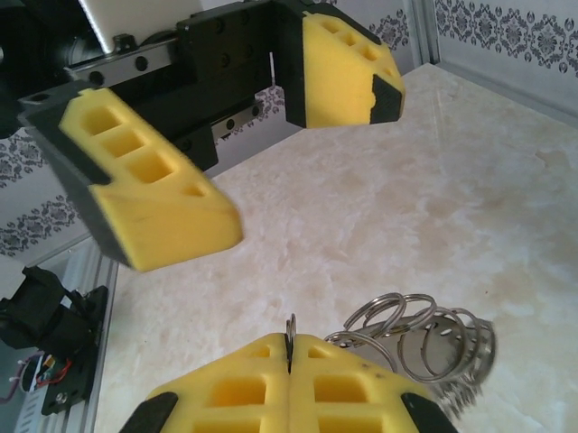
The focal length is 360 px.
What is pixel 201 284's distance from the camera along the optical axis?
52.5 centimetres

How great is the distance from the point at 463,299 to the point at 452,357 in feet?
0.216

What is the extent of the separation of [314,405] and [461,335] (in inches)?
12.51

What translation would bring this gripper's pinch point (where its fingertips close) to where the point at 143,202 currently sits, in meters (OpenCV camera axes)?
(-0.039, -0.040, 0.000)

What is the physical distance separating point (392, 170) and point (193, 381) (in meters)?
0.505

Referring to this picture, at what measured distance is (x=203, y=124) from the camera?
0.572ft

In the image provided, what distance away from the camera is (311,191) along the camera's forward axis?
0.573m

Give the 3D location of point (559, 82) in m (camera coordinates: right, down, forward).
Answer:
(0.374, -0.191, 0.487)

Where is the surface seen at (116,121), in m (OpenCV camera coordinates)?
(-0.054, -0.031, 0.110)

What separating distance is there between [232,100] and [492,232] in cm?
34.2

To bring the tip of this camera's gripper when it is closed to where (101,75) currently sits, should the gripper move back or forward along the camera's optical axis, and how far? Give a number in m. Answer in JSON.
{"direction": "forward", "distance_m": 0.043}

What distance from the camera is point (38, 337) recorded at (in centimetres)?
45.7

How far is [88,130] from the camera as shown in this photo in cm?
10.5

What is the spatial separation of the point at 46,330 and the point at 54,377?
3.14 inches

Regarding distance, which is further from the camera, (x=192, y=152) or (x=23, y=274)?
(x=23, y=274)

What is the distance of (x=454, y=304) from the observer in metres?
0.357

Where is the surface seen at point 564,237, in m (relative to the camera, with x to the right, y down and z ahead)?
(0.281, 0.018, 0.359)

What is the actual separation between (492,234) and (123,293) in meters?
0.548

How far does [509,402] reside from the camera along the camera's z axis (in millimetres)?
285

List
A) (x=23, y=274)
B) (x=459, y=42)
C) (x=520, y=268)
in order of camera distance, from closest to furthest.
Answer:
(x=520, y=268), (x=23, y=274), (x=459, y=42)

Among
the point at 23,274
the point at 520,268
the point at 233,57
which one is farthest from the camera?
the point at 23,274

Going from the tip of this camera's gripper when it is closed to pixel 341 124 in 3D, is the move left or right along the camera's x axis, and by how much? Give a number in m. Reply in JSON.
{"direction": "right", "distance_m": 0.027}

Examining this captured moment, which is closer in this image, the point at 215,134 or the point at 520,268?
the point at 215,134

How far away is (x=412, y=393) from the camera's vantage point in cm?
6.3

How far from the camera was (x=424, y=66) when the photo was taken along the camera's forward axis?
69.9cm

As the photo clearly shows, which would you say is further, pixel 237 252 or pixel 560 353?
pixel 237 252

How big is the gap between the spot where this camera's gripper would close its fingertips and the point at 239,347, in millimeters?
355
